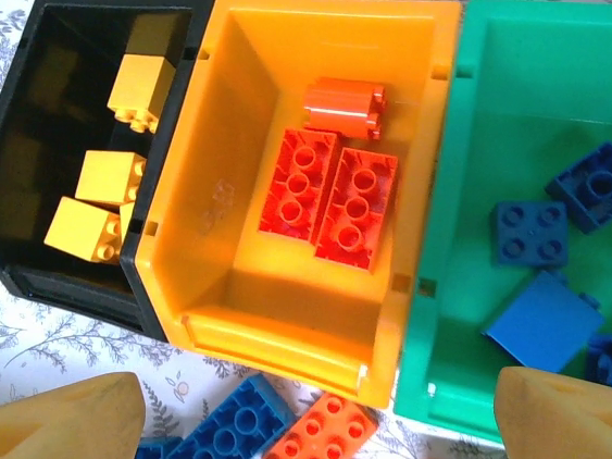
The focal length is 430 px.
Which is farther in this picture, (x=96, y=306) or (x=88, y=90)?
(x=88, y=90)

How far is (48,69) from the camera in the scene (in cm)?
25.4

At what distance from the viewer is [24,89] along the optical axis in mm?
243

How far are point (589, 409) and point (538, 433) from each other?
0.037 ft

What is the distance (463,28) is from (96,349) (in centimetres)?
28.2

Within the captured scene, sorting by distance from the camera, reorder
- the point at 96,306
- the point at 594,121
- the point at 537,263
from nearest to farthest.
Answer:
the point at 537,263 → the point at 594,121 → the point at 96,306

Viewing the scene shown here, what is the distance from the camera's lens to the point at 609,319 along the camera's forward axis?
20.3 centimetres

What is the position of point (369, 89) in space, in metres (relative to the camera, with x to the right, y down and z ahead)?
(0.034, -0.076, 0.229)

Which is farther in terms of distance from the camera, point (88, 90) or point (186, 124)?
point (88, 90)

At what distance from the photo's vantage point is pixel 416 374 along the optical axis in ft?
0.56

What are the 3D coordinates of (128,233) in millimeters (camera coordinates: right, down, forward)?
(-82, 2, 198)

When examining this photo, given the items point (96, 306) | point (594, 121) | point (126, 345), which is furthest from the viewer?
point (126, 345)

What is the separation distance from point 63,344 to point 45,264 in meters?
0.06

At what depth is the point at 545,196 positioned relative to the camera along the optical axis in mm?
222

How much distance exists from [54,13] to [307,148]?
170mm

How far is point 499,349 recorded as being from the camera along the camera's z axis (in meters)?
0.21

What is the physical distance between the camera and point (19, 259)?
0.26 metres

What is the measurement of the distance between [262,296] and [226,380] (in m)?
0.05

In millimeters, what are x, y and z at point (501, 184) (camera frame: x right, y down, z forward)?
(107, -25, 229)

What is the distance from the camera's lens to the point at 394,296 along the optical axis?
6.30 inches

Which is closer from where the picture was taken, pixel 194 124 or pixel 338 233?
pixel 194 124

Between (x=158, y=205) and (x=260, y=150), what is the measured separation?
9.0 cm

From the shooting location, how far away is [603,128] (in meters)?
0.22
